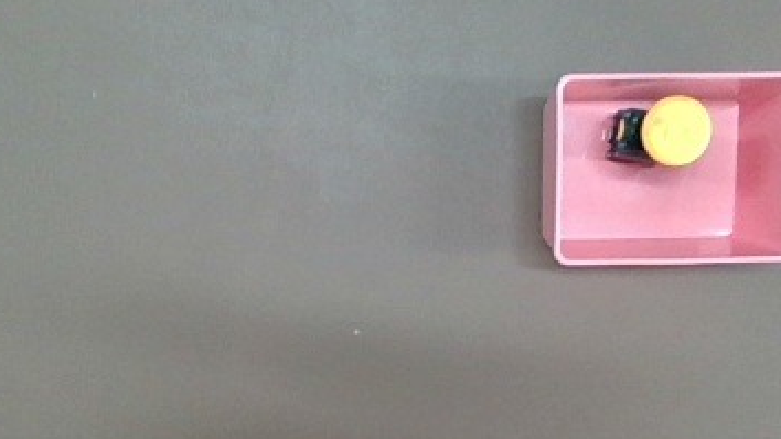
When you look at this photo, can you tell me which of the two, the yellow button or the pink box, is positioned farther away from the camera that took it?
The pink box.
would the yellow button be more than 7.5 cm across
Return a boolean.
False
